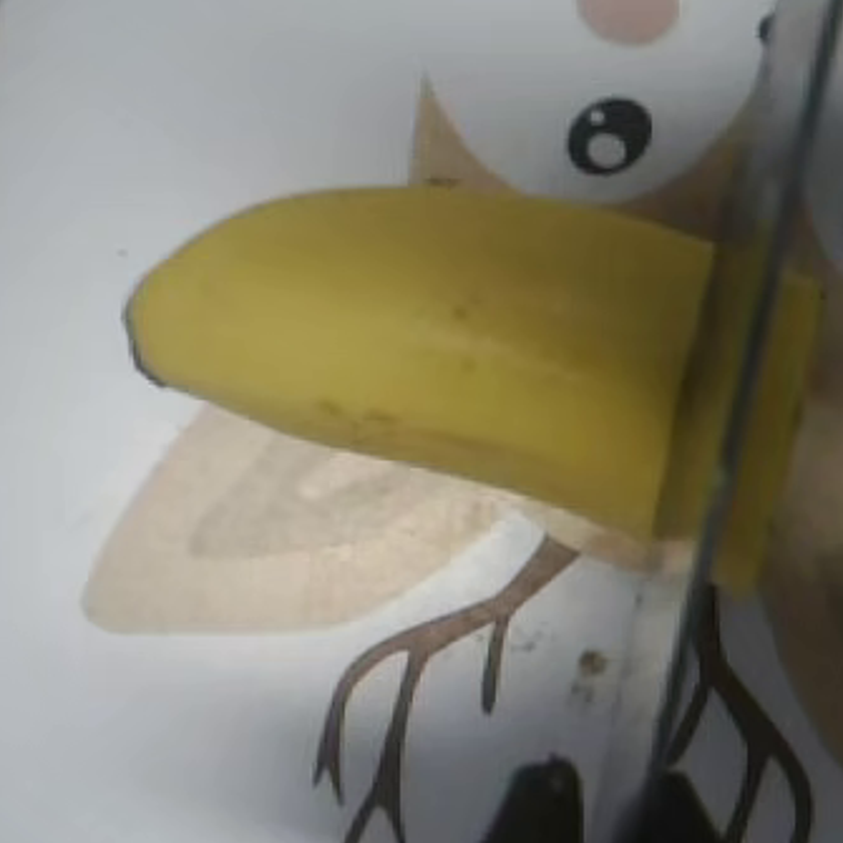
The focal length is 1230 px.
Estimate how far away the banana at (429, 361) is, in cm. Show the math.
Actual size ≈ 3.1 cm
Endpoints: (400, 459), (481, 194)
Size in pixels = √((481 − 400)² + (459 − 194)²) = 277 px
Depth = focal length × actual size ÷ size in pixels = 1230 × 3.1 ÷ 277 = 13.8 cm
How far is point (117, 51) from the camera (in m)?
0.16
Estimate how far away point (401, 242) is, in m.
0.14
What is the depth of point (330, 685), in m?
0.17
